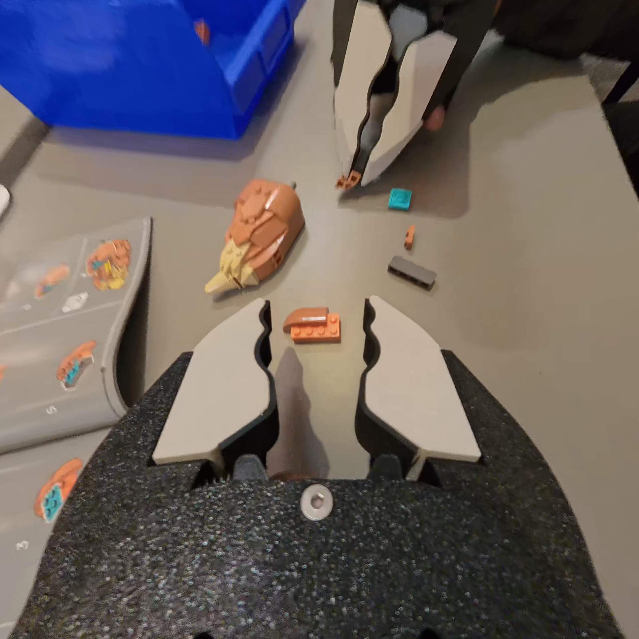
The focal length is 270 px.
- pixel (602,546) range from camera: 5.0 in
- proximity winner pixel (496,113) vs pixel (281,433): pixel (281,433)
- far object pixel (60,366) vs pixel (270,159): pixel (270,159)
